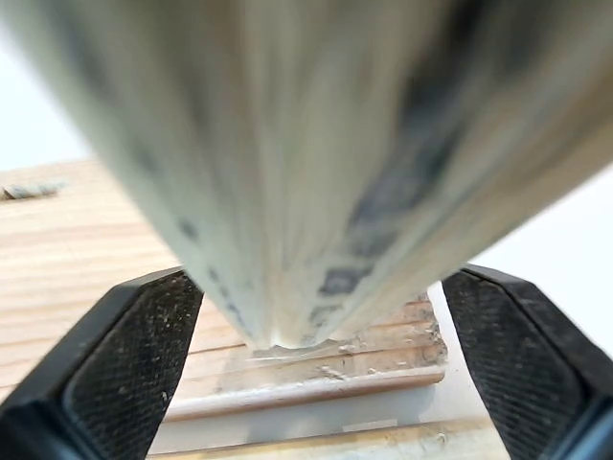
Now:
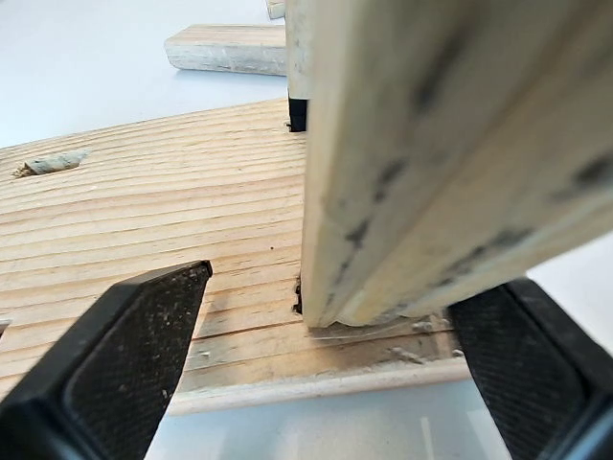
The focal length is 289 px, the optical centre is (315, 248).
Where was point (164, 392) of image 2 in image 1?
on the gripper
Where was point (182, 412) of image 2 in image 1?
hidden
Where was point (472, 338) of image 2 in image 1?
on the gripper
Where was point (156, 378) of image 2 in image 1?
on the gripper
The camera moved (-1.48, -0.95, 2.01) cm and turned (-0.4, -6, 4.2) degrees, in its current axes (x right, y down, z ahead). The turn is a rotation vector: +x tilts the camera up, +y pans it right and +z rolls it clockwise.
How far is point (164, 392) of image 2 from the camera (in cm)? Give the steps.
Match in image 1: it moves with the camera, so can't triangulate
Depth ≈ 7.1 cm
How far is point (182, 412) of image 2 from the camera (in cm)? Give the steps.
Match in image 1: hidden, so can't triangulate
Depth ≈ 10.8 cm
